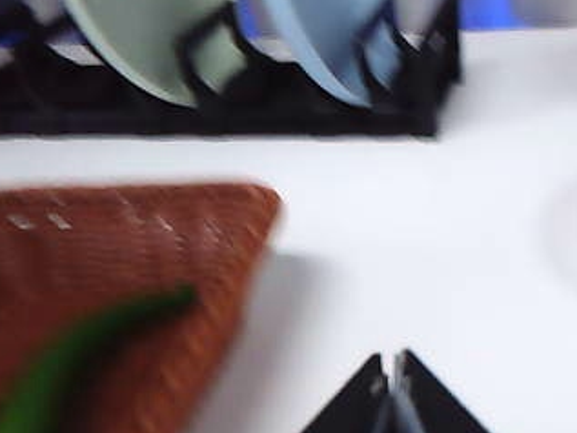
[request] Where along the depth axis is the green cucumber @ (x=51, y=402), counting from the camera?
[reply] 35.3 centimeters from the camera.
[request] Which is nearer to the camera, would you say: the point at (x=366, y=295) or the point at (x=206, y=166)?
[reply] The point at (x=366, y=295) is nearer.
[request] Say the depth of the point at (x=454, y=355).
[reply] About 39.0 centimeters from the camera.
